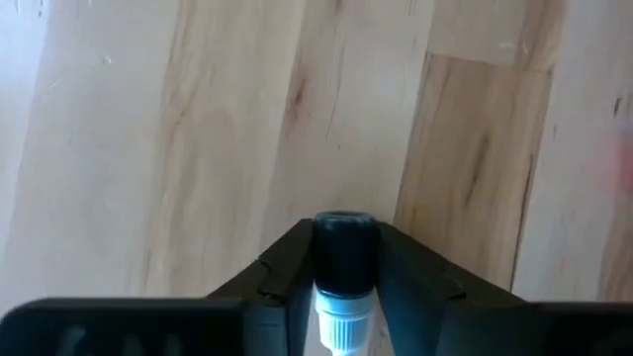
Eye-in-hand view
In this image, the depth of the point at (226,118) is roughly 109 mm.
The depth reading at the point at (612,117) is 104 mm.
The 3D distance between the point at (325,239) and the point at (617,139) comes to 102 mm.
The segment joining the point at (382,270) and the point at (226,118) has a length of 70 mm.
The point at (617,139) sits 104 mm from the camera.
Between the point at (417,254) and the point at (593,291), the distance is 73 mm.
